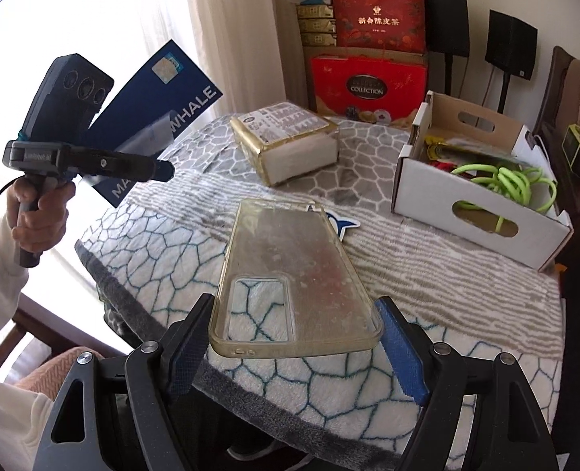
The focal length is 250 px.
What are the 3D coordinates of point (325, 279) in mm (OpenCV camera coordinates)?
(19, 24, 133)

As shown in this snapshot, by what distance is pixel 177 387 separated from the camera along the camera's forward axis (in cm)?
6.3

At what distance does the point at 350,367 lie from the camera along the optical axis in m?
0.140

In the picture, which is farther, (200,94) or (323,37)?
(323,37)

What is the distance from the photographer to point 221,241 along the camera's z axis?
23.2 cm

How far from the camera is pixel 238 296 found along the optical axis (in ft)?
0.614

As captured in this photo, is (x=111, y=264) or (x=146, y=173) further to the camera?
(x=111, y=264)

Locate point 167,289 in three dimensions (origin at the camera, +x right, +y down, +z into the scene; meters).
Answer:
(-0.110, 0.049, 0.200)

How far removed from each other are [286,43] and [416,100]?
422 mm

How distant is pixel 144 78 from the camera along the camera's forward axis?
142mm

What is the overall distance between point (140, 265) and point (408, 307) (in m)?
0.252

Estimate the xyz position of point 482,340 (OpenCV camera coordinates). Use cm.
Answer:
(14.1, 7.9, 13.0)

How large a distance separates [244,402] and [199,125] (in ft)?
1.913

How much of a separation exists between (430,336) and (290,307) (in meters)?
0.107

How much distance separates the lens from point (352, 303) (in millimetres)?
119

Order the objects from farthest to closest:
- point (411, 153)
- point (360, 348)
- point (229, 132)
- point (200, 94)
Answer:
point (229, 132), point (411, 153), point (200, 94), point (360, 348)

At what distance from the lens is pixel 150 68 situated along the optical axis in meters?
0.140

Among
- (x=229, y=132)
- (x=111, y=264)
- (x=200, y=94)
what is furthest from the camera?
(x=229, y=132)

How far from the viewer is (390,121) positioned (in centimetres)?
62.1

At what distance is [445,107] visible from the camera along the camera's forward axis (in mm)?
303

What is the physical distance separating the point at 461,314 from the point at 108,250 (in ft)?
1.222

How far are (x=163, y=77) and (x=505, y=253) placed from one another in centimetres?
33.3

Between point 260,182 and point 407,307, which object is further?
point 260,182
